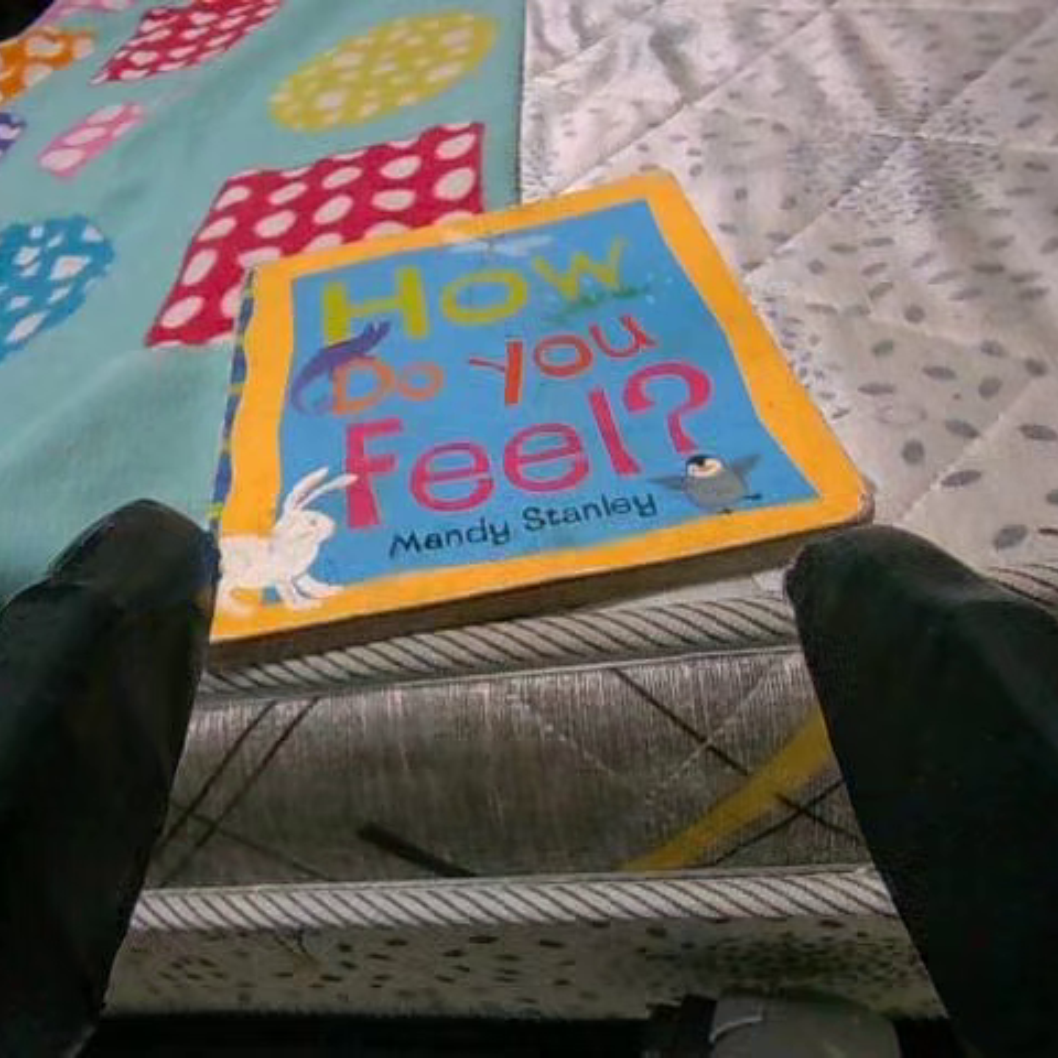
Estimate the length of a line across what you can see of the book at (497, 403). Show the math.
Real size ≈ 16.1 cm
Endpoints: (228, 460), (773, 345)
Apparent size = sqrt((773 - 228)^2 + (460 - 345)^2) = 557 px
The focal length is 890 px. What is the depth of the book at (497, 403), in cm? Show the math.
Depth = focal length * real size / apparent size = 890 * 16.1 / 557 = 25.7 cm
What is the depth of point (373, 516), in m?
0.24
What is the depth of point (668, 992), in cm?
26.1
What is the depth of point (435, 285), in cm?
31.2
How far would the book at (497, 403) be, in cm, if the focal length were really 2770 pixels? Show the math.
Depth = focal length * real size / apparent size = 2770 * 16.1 / 557 = 80.1 cm
